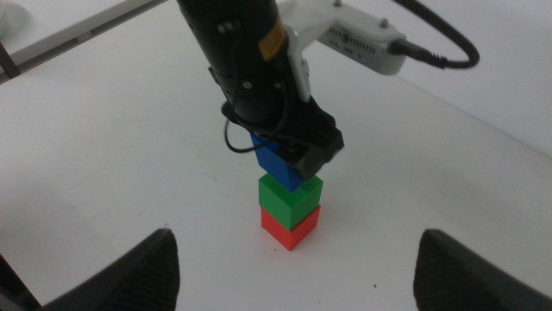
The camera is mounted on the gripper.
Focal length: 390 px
gripper approach distance the green cube:
25.8cm
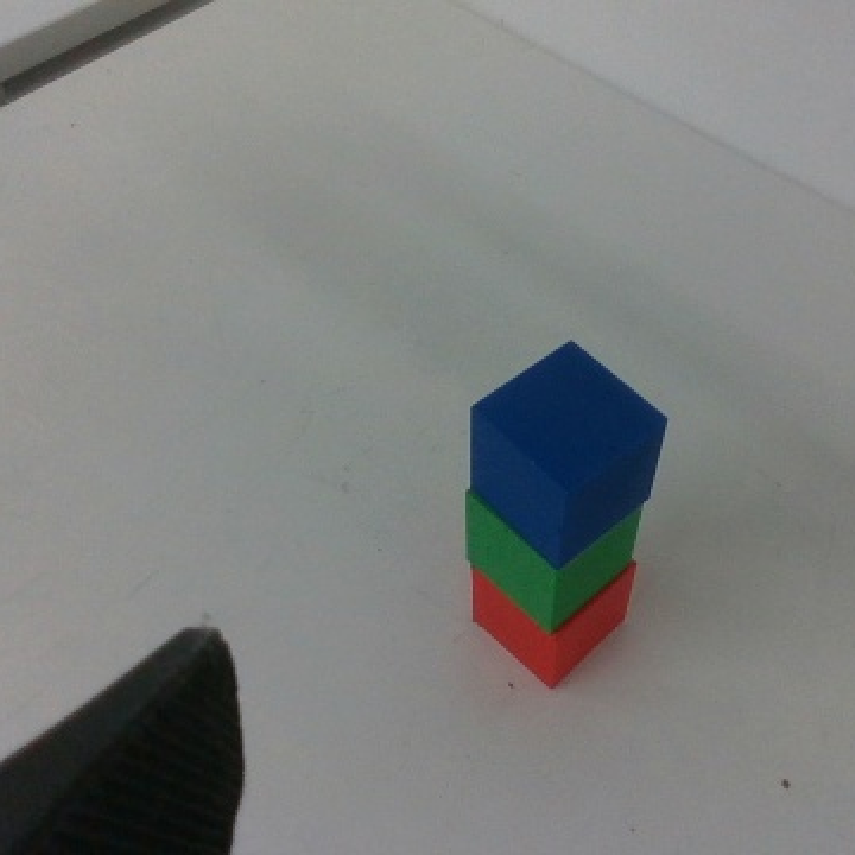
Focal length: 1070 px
gripper approach distance the blue cube near [568, 431]:
24.8cm
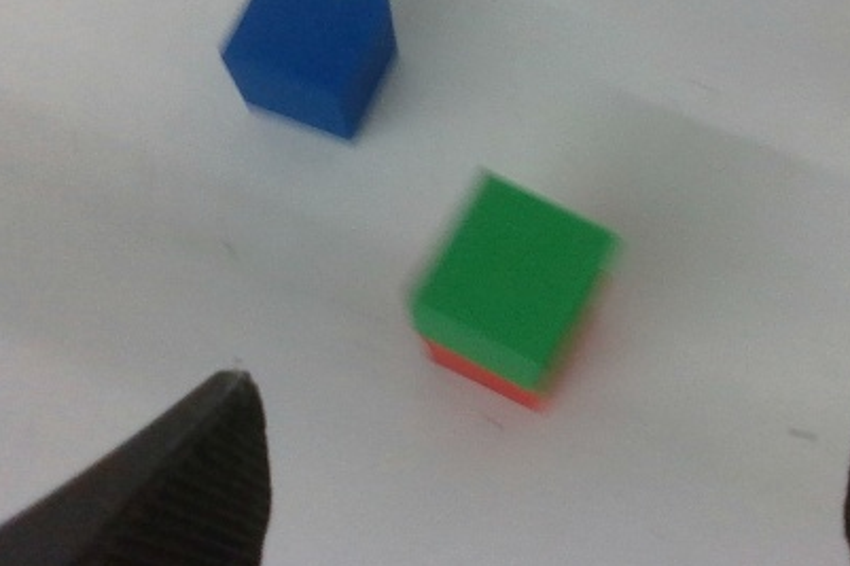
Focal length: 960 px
gripper approach distance the blue cube near [308, 54]:
25.9cm
